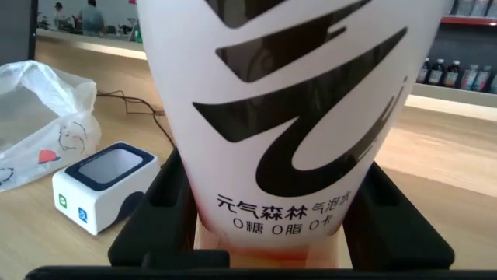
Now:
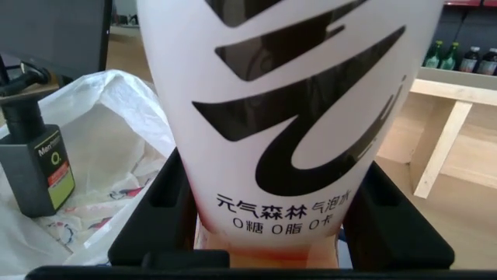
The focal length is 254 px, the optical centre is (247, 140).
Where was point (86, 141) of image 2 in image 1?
[9, 112]
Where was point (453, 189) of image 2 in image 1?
hidden
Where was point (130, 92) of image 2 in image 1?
[42, 76]
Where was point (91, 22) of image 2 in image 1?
[23, 27]
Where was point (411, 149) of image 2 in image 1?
hidden
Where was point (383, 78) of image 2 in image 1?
on the gripper
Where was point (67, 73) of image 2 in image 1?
hidden
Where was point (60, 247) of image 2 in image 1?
out of view
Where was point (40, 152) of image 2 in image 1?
out of view
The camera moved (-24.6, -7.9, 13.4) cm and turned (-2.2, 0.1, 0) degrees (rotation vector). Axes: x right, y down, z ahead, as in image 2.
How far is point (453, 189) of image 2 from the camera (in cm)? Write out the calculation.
In image 1: hidden, so can't triangulate
Estimated depth ~ 44.2 cm
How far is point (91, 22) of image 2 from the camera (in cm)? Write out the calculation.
In image 1: (23, 27)
Lens distortion: small
Without the rotation = (23, 27) rotated by (2.2, -0.1, 0) degrees = (18, 15)
Parallax in x = 18 - 91 = -73 px
Pixels from centre = 18 - 247 = -229 px
Depth = (focal length * move right - pixels from centre * move ahead) / parallax = (254 * (-24.6) - (-229) * 13.4) / (-73) = (-6248.4 - (-3068.6)) / (-73) = -3179.8 / (-73) = 43.6 cm
